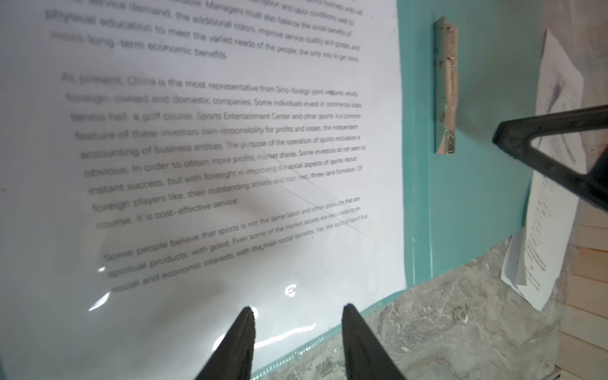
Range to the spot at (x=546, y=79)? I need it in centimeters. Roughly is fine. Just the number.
28
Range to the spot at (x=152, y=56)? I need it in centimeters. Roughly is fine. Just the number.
9
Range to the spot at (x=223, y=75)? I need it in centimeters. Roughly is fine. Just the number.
10
